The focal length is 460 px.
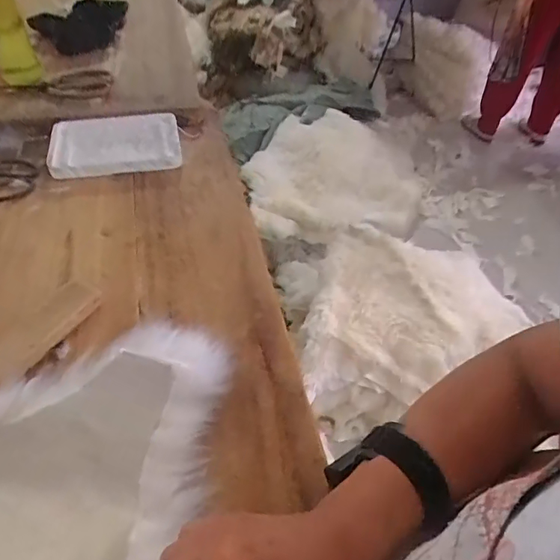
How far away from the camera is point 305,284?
1.525 metres

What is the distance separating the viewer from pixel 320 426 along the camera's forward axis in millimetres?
1349

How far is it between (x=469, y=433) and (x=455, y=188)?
7.976 feet

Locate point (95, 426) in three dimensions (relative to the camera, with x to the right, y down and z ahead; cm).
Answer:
(-16.0, 12.7, 39.9)

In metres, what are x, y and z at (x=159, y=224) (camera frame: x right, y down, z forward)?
(-0.162, -0.074, 0.622)

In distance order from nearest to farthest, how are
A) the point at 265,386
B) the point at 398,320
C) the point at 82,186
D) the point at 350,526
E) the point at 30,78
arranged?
the point at 350,526
the point at 265,386
the point at 82,186
the point at 30,78
the point at 398,320

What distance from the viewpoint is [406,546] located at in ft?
0.958

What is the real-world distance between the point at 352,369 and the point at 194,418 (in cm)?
84.3

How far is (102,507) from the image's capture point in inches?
13.96

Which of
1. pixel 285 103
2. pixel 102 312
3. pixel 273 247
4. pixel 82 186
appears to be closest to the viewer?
pixel 102 312

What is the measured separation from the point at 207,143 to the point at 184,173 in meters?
0.096

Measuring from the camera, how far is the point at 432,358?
47.04 inches

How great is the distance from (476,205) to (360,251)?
4.404 feet

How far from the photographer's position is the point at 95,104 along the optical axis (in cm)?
78.3

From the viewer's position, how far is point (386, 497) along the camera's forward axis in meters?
0.293

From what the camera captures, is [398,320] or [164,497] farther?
[398,320]

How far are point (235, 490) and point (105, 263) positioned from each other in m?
0.323

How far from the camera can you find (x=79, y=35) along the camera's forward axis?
3.323 feet

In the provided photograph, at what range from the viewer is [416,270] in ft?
4.324

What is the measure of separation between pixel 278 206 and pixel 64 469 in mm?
1655

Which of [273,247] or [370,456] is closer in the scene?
[370,456]

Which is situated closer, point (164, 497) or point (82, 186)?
point (164, 497)

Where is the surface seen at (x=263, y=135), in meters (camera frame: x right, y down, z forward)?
(-0.081, -0.731, 2.339)
